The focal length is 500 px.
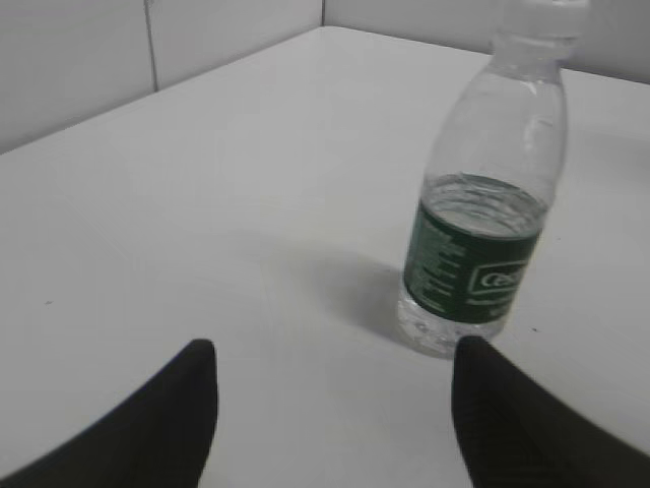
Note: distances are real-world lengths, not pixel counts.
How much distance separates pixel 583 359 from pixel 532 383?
20.1cm

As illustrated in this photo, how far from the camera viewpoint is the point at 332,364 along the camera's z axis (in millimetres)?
251

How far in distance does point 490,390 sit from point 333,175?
0.326 m

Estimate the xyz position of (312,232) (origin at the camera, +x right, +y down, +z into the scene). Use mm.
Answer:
(-9, 3, 343)

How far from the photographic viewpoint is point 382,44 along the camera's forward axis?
74.7 cm

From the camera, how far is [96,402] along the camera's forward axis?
8.99 inches

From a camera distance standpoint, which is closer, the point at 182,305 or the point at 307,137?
the point at 182,305

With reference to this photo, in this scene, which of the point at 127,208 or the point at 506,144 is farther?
the point at 127,208

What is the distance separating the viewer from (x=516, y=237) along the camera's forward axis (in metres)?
0.220

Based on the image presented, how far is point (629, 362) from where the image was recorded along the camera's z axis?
263 millimetres

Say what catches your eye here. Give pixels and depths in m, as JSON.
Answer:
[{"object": "bottle", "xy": [484, 208], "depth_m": 0.214}]

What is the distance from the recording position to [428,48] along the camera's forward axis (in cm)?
74.7

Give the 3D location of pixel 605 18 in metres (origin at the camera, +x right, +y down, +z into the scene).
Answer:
(0.382, -0.283, 0.685)

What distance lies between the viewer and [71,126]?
1.504ft

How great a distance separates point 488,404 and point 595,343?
21.2cm

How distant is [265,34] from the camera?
72.1 cm

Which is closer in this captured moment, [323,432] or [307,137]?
[323,432]

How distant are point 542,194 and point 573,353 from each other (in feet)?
0.334
